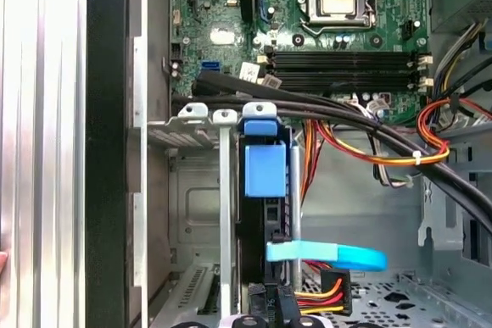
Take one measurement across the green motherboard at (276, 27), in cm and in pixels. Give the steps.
Actual size ~ 24.4 cm
Edges: (171, 27), (427, 27)
Size in pixels = 427 - 171 = 256 px
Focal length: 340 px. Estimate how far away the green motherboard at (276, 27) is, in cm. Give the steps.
Distance from the camera = focal length * actual size / size in pixels = 340 * 24.4 / 256 = 32.4 cm
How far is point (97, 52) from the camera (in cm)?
15.5
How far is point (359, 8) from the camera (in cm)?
31.4
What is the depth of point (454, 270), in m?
0.28
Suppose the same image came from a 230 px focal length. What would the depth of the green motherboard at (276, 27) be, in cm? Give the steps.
Distance from the camera = focal length * actual size / size in pixels = 230 * 24.4 / 256 = 21.9 cm
